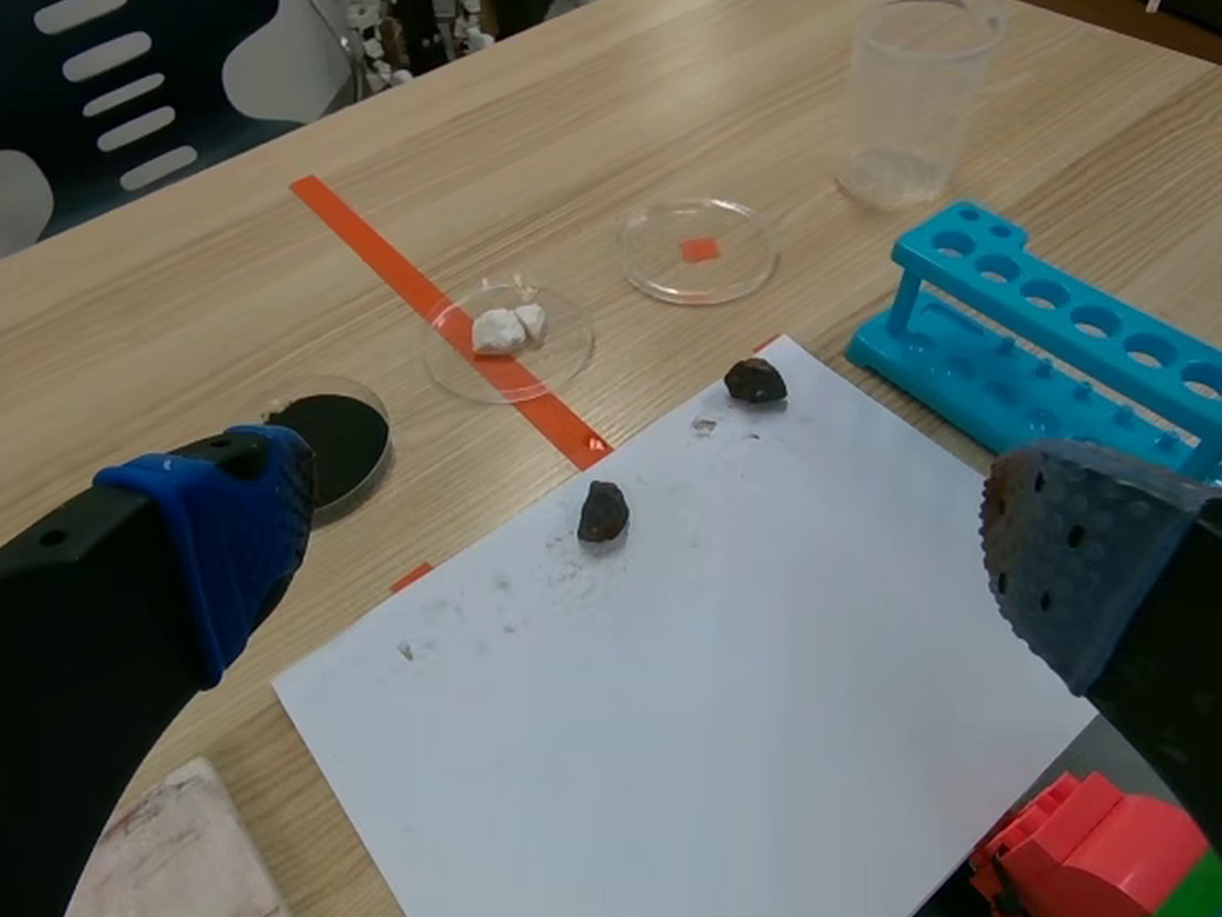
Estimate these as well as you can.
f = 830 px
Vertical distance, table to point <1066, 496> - 0.233 m
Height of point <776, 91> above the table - 0.000 m
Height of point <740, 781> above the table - 0.000 m
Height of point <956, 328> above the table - 0.018 m
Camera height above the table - 0.311 m
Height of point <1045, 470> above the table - 0.232 m
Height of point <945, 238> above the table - 0.071 m
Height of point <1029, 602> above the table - 0.219 m
